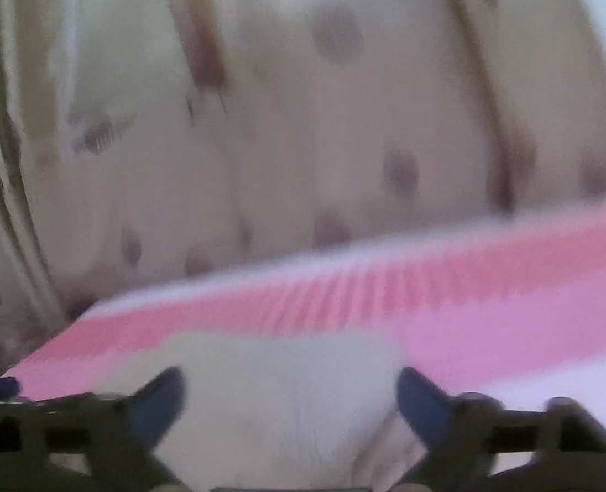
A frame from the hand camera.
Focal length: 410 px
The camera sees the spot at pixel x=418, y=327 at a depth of three hundred seventy-one millimetres.
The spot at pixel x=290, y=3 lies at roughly five hundred forty-one millimetres from the camera.
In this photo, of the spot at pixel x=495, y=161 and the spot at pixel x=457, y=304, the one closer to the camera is the spot at pixel x=457, y=304.
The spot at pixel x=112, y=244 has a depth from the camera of seven hundred forty-four millimetres.
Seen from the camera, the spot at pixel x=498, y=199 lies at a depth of five hundred seventy-six millimetres.
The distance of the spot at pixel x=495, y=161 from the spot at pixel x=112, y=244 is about six hundred ninety-seven millimetres.
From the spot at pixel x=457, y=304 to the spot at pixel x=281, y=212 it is three hundred forty-four millimetres.
